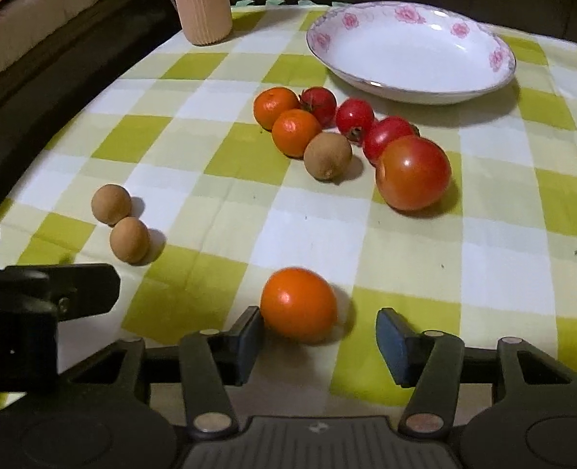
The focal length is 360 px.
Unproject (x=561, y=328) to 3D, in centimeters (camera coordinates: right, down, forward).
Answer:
(14.0, 5.0, 14.3)

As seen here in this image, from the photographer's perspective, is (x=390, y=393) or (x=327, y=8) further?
(x=327, y=8)

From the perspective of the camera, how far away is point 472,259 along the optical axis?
17.6cm

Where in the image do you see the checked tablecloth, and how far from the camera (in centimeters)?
(532, 235), 17.8 centimeters

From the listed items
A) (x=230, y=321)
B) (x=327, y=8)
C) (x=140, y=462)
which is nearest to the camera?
(x=140, y=462)

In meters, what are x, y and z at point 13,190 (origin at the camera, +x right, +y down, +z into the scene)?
(-0.244, -0.038, 0.249)

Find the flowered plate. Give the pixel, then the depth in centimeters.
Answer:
(411, 51), 29.4 centimeters

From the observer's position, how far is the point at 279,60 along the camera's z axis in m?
0.314

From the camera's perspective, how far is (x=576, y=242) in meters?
0.169

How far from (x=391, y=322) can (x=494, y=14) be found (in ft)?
1.353

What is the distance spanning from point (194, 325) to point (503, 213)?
0.609ft

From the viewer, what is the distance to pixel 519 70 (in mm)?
276

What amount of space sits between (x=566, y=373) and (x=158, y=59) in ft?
1.383

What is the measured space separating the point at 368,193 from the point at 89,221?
18.3 centimetres

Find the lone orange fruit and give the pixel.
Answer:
(299, 304)

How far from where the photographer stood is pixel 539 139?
222mm

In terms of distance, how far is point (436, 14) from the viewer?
29.9 cm

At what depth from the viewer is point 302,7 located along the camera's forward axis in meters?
0.390

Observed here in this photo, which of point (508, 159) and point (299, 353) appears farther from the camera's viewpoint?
point (508, 159)

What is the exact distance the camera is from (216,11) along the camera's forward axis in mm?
324
